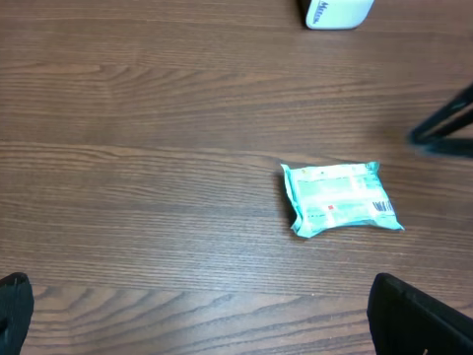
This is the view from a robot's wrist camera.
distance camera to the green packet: 0.342 m.
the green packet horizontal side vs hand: Right.
